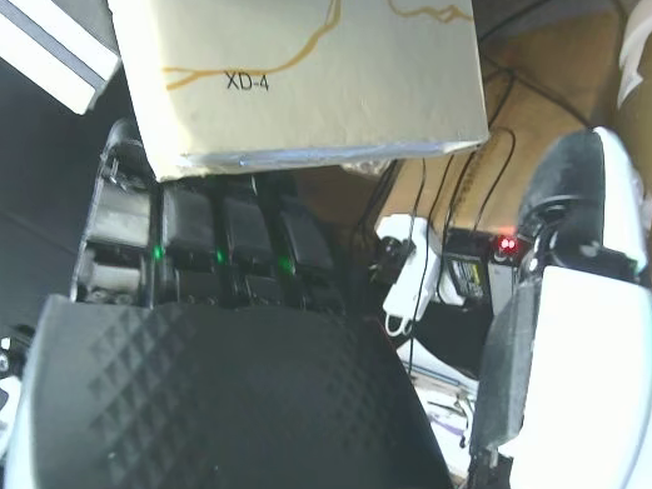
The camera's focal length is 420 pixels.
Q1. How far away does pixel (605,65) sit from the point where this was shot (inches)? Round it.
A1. Maybe 26 inches.

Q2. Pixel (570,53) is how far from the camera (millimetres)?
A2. Around 699 millimetres.

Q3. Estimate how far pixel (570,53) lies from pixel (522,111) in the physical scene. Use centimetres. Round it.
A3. ~12 centimetres

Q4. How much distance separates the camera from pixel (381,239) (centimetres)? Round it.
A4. Approximately 78 centimetres.

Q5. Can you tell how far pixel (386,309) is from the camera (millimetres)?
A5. I'd estimate 853 millimetres.

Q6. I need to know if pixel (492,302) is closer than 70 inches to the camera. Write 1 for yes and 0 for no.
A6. 1

